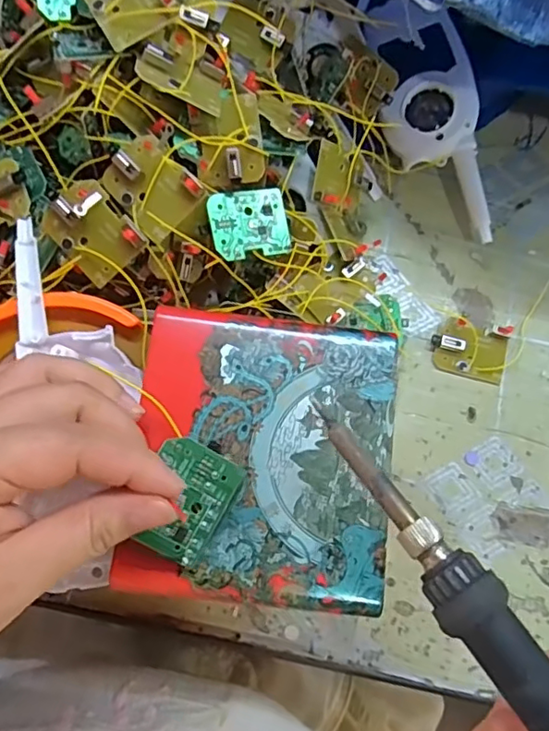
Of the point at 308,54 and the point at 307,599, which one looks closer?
the point at 307,599

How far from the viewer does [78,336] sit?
25.5cm

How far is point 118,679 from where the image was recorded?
1.039 feet

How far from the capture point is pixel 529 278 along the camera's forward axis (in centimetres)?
35.2

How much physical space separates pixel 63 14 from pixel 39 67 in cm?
3.0

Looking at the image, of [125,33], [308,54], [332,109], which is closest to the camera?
[125,33]

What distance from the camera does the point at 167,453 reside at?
21.7cm

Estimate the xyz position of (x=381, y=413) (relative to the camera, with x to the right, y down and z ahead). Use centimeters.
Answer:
(4.5, 2.0, 23.7)

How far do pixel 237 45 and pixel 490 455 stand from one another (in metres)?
0.278

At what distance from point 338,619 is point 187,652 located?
12.7 centimetres

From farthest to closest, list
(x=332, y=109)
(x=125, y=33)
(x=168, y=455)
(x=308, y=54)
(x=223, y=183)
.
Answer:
(x=308, y=54) > (x=332, y=109) > (x=223, y=183) > (x=125, y=33) > (x=168, y=455)

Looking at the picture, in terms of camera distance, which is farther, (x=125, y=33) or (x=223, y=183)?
(x=223, y=183)

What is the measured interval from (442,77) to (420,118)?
0.025 metres

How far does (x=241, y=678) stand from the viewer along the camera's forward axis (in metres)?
0.372

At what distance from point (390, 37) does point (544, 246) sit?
164 mm

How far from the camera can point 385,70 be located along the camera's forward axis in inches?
13.44

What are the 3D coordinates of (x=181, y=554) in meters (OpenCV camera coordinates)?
(-0.035, 0.072, 0.214)

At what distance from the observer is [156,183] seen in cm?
26.6

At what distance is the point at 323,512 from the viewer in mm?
226

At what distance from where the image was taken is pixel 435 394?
13.15 inches

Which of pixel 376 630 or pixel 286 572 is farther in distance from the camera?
pixel 376 630

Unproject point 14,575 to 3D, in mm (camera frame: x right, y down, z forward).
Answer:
(-79, 64, 171)

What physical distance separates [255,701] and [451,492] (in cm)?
15.8
